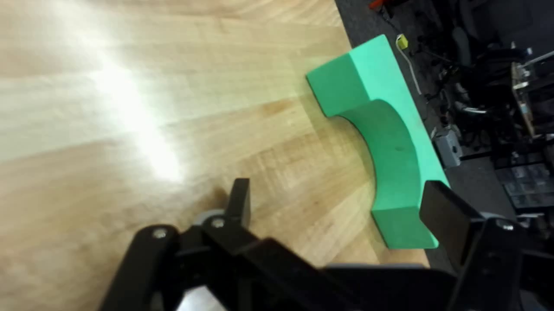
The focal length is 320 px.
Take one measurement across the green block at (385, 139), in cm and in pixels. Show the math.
Real size ≈ 15.4 cm
Opposite edges: (344, 54), (437, 246)
Size in the image = √((437 - 344)² + (246 - 54)²) = 213 px
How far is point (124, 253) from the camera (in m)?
0.12
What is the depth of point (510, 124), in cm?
366.2
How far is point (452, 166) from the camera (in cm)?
321.6
